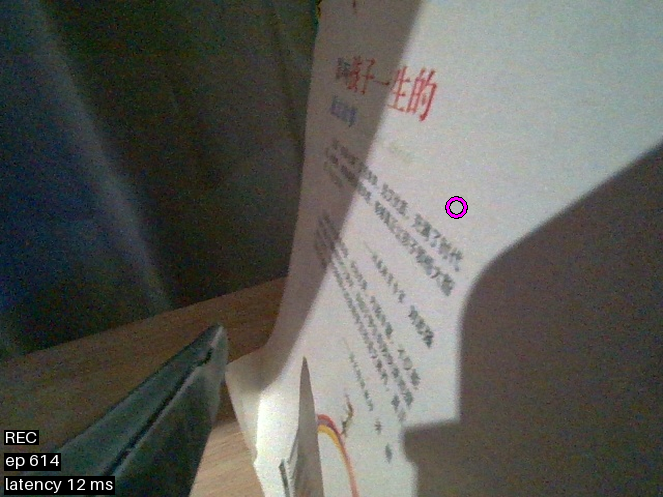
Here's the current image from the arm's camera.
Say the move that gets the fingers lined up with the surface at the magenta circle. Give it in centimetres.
right 1.3 / up 4.1
